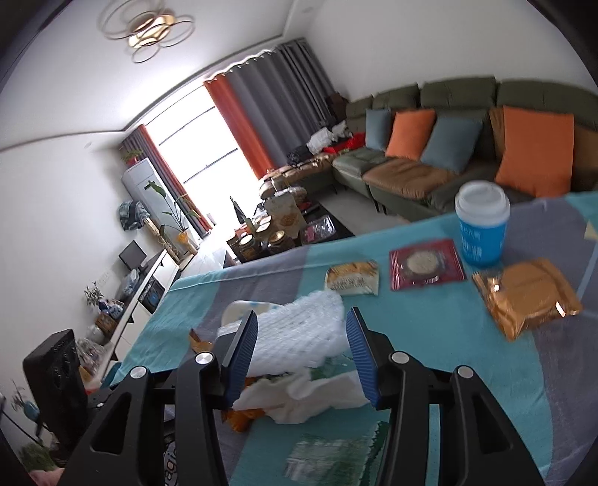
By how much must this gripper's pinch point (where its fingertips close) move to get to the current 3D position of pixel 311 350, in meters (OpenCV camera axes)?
(0.005, 0.020, 0.005)

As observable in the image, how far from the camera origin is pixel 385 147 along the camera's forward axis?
1560 mm

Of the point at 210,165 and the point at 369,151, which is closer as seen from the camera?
the point at 369,151

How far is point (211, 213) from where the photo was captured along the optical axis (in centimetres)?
347.9

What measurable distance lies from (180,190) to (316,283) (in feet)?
11.195

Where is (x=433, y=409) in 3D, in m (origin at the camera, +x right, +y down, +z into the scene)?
(0.091, 0.104, 0.114)

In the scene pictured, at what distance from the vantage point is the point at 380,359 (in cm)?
7.5

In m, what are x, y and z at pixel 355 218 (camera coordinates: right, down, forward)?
(0.411, -0.309, 1.695)

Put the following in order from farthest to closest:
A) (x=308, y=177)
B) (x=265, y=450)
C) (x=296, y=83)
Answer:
(x=296, y=83) > (x=308, y=177) > (x=265, y=450)

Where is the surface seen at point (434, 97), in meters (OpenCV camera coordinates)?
(0.828, -1.007, 0.985)

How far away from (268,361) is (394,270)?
0.508 feet

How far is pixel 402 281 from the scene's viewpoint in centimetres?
20.7

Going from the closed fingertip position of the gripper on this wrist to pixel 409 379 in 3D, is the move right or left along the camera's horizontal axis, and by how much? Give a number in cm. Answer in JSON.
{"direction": "right", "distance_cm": 3.4}

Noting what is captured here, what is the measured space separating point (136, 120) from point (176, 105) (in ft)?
2.103

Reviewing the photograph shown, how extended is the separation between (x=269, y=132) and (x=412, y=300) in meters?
3.257

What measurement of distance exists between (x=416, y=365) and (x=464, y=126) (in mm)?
1284

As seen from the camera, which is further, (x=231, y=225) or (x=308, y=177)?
(x=231, y=225)

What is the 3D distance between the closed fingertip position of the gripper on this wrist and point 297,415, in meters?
0.077

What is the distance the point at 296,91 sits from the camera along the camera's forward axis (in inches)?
100.63

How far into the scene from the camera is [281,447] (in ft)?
0.444

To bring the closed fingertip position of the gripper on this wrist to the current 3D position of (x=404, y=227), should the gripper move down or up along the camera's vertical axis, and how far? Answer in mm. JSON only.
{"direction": "up", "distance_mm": 76}

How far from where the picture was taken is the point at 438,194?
0.828 m

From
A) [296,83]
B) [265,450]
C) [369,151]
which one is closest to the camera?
[265,450]

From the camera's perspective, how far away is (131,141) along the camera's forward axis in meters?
2.416

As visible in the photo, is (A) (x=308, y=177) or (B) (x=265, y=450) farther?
(A) (x=308, y=177)

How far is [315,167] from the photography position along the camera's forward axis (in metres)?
2.040
